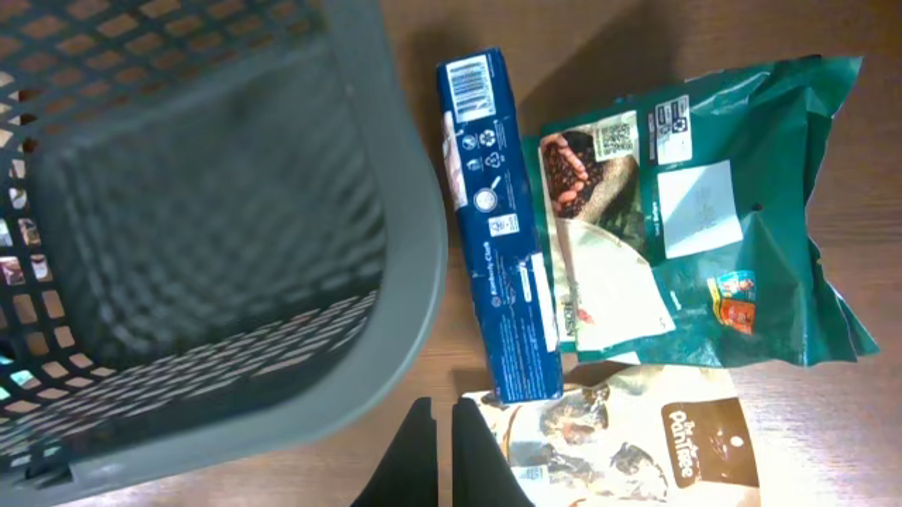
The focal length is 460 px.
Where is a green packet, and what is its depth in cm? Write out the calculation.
Pixel: (671, 176)
Edges: (691, 80), (707, 364)
Span in pixels = √((707 − 691)² + (364 − 80)²) = 284 px
Real span ≈ 20.4 cm
Distance = focal length × real span / span in pixels = 460 × 20.4 / 284 = 33.0 cm
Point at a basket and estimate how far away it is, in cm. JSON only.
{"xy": [223, 248], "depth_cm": 42.3}
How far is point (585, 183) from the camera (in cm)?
34.8
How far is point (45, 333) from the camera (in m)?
0.426
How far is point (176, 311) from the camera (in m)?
0.431
